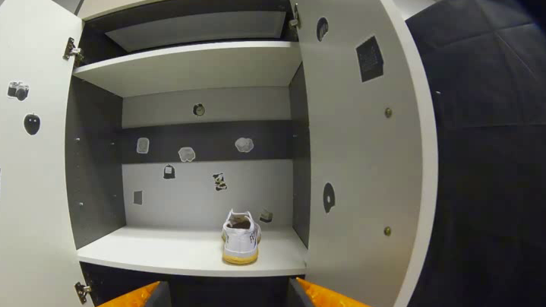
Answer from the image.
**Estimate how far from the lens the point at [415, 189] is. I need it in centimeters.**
About 14.5 centimeters.

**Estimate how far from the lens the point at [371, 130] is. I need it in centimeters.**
About 20.4 centimeters.

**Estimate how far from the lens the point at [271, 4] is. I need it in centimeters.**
About 46.7 centimeters.

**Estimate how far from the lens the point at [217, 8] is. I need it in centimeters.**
About 47.0 centimeters.

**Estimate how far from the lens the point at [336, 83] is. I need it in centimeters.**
About 27.1 centimeters.

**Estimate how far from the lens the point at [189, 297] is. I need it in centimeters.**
About 49.4 centimeters.

